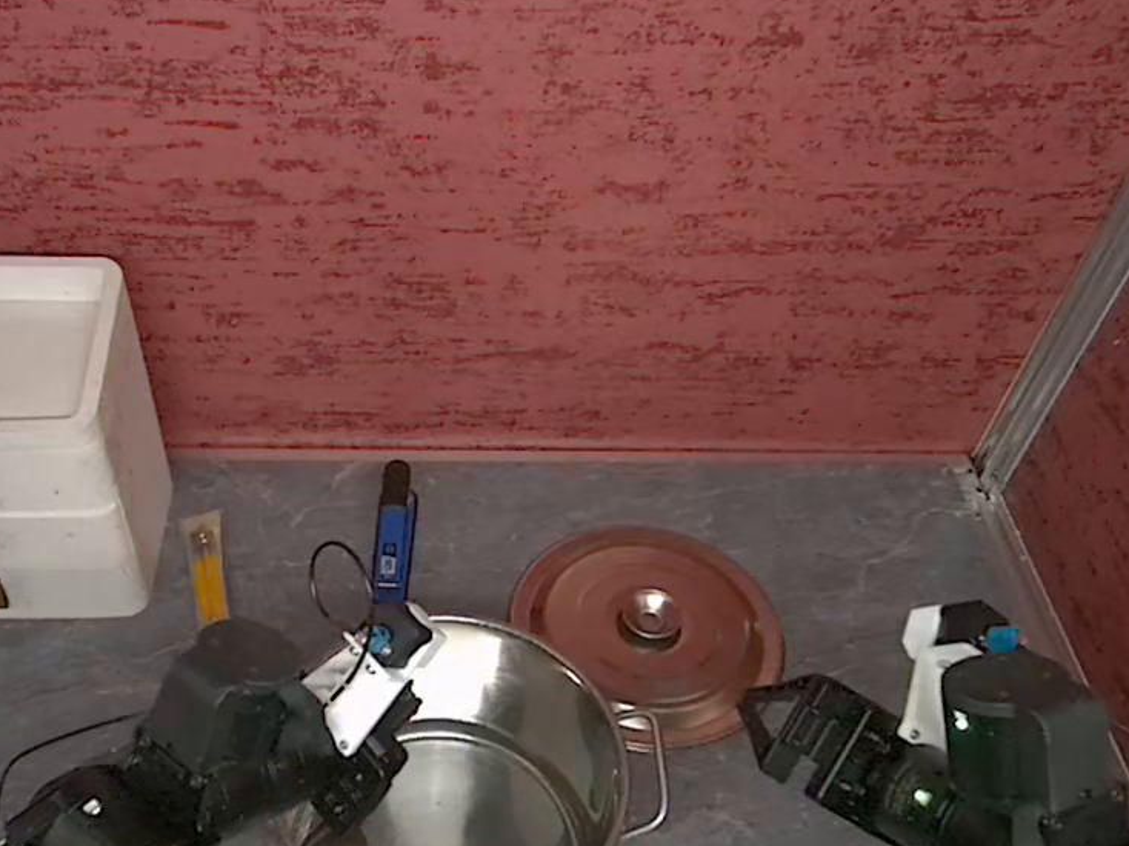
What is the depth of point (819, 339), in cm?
114.9
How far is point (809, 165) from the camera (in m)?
0.991
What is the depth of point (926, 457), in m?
1.254
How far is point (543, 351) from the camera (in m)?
1.160
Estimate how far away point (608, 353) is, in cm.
116.1
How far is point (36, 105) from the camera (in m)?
0.955
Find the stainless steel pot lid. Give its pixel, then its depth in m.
(677, 625), 1.069 m
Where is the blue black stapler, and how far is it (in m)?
(399, 503), 1.136 m
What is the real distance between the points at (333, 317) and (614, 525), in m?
0.365
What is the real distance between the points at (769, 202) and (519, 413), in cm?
33.8
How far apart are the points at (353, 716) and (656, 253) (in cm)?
62.7
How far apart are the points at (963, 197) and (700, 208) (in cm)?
24.2
